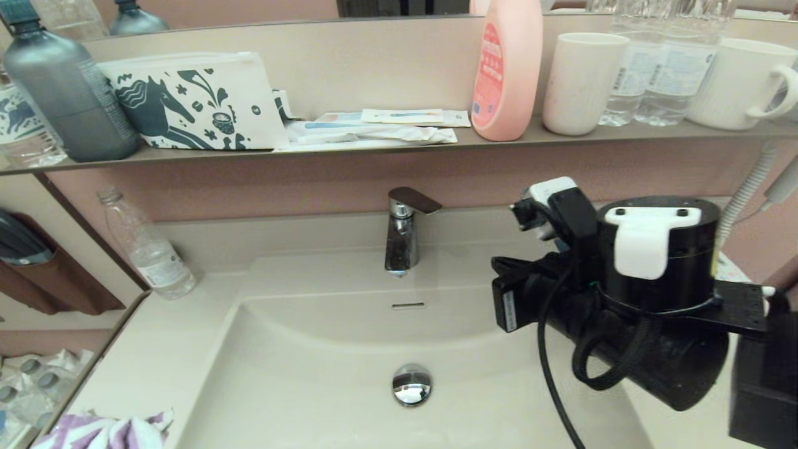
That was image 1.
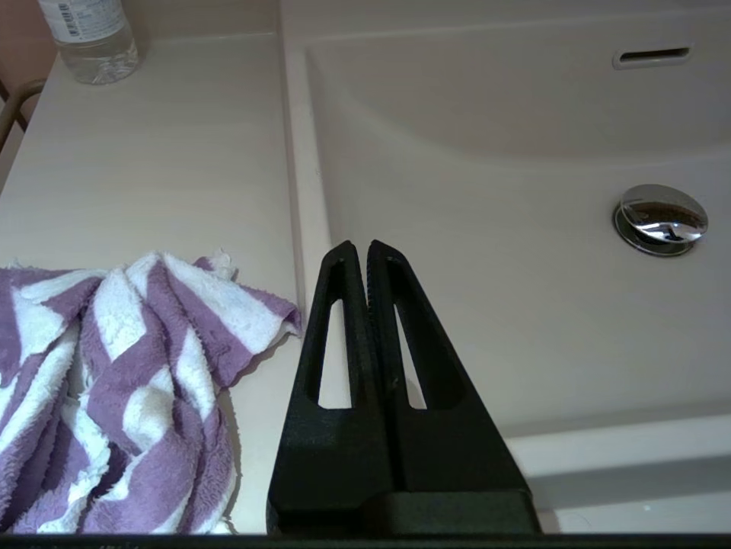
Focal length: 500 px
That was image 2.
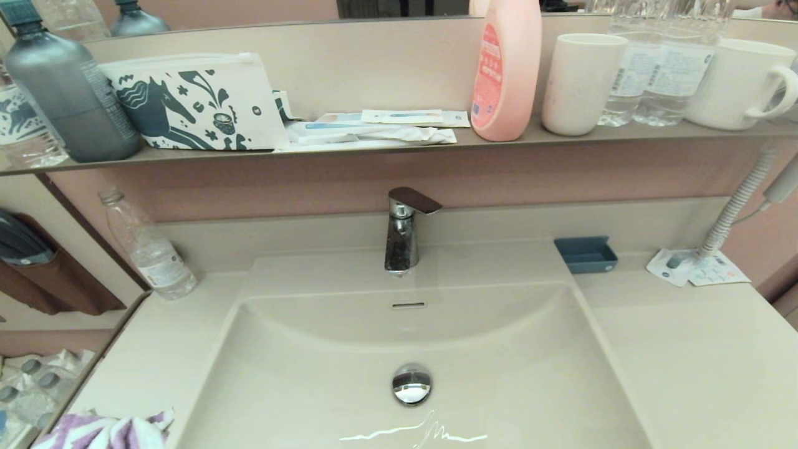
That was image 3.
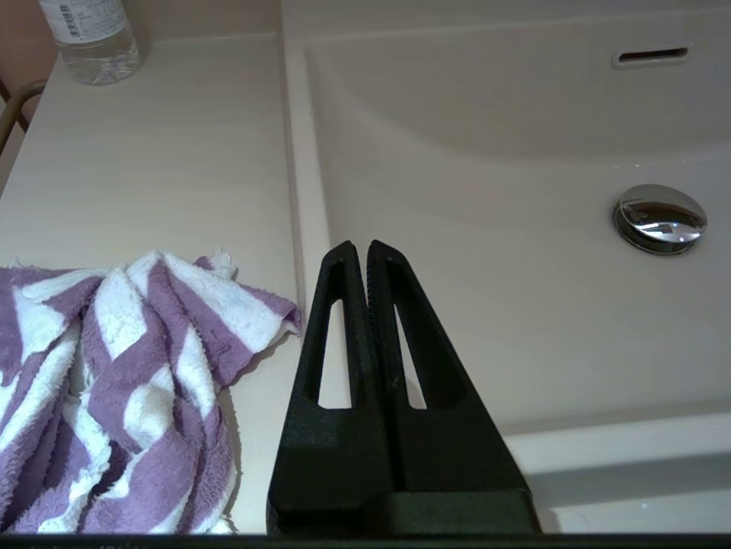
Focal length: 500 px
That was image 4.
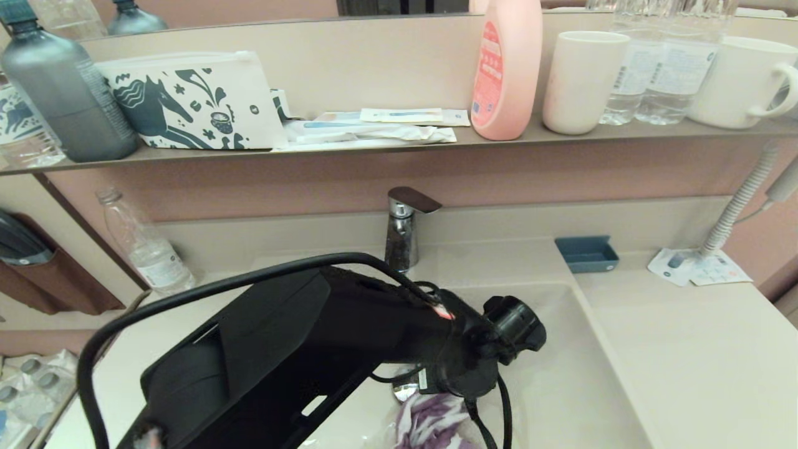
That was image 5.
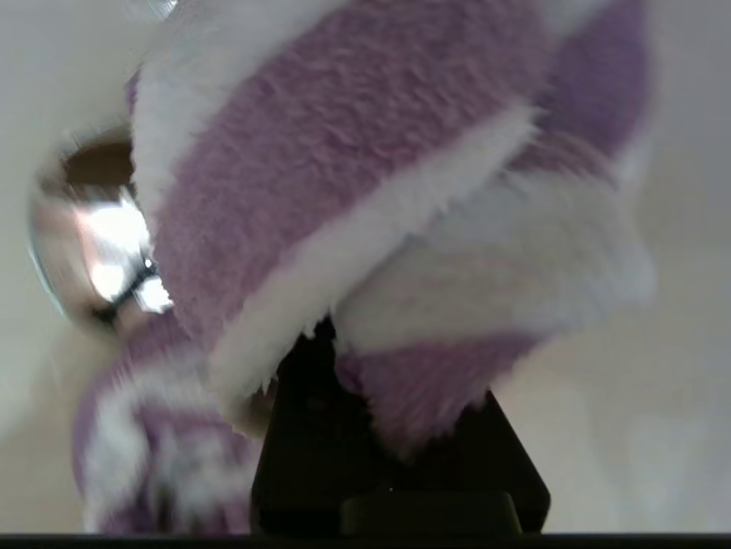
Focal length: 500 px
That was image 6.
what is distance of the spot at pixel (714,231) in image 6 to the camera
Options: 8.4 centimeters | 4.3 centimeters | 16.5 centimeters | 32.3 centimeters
16.5 centimeters
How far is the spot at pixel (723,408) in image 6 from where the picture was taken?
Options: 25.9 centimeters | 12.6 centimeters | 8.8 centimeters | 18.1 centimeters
18.1 centimeters
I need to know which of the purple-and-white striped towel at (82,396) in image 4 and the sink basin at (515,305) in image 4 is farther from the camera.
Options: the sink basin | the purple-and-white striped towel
the sink basin
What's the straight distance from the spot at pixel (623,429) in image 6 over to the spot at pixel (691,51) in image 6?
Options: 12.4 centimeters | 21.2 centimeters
12.4 centimeters
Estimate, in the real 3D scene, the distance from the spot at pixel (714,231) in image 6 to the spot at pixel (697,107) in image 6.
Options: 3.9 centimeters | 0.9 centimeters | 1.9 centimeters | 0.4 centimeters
3.9 centimeters
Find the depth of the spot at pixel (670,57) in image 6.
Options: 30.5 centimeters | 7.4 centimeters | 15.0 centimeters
15.0 centimeters
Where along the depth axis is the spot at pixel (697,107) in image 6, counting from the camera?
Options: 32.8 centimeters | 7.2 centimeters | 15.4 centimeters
15.4 centimeters
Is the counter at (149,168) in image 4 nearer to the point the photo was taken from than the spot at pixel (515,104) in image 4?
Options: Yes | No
Yes
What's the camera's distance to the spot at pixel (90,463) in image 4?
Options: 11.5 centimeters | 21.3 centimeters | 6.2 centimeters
21.3 centimeters
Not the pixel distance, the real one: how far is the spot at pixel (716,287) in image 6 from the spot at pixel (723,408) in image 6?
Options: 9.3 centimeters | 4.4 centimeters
4.4 centimeters
